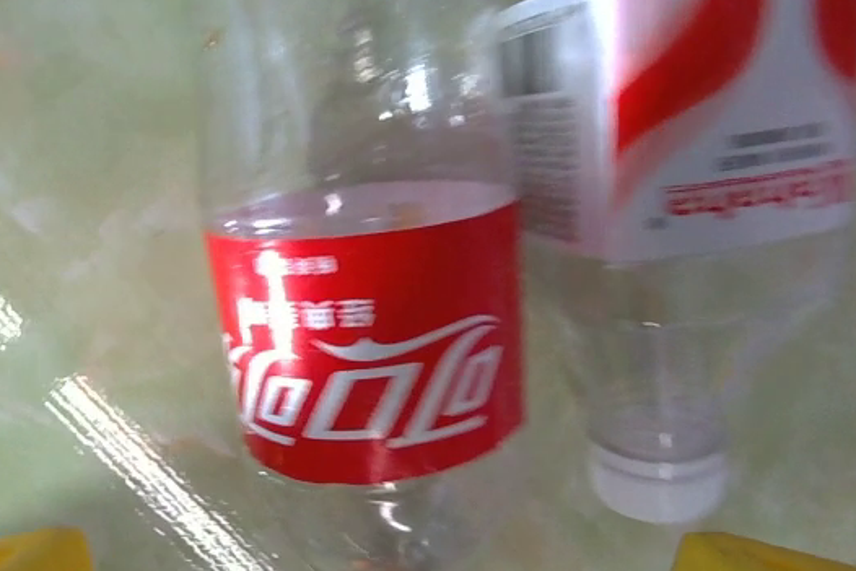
After rotating this photo by 180 degrees, is the white-and-red-labelled bottle near (698, 114) to the left or right of the red-labelled bottle near (365, 342)?
A: left
B: right
A: left
With col = int(2 * x / width), which index would the white-and-red-labelled bottle near (698, 114) get, column 0 or column 1?
A: column 0
B: column 1
B: column 1
